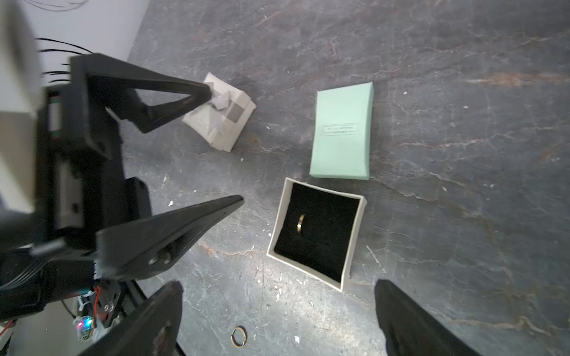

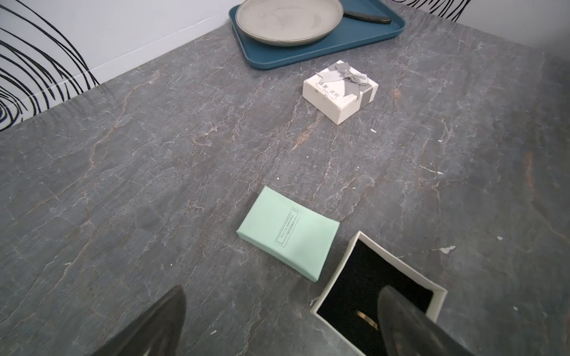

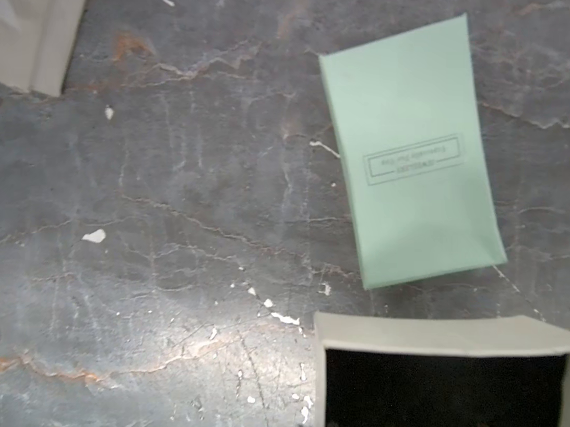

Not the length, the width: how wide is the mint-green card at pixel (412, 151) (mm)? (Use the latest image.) Roughly 48 mm.
